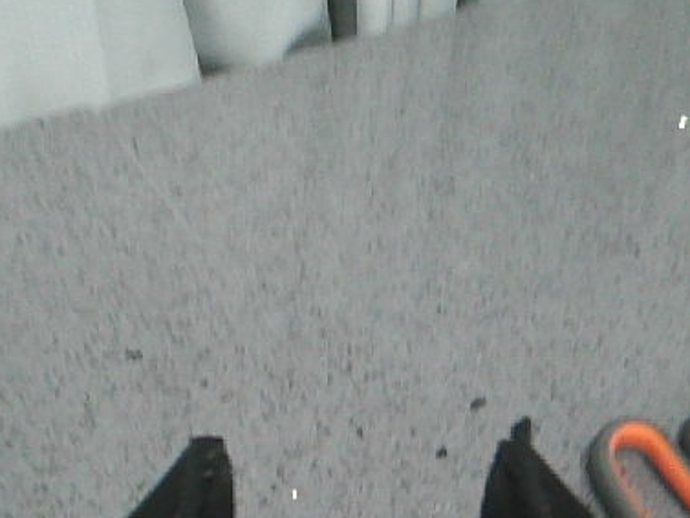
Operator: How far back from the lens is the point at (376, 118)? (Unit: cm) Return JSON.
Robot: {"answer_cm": 47.4}
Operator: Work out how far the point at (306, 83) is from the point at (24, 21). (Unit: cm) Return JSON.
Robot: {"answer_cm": 14.8}
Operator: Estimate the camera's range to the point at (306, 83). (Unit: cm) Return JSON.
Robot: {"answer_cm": 49.4}
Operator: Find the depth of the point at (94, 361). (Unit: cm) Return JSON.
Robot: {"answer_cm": 33.6}
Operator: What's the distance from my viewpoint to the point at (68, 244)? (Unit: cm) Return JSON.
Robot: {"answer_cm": 38.2}
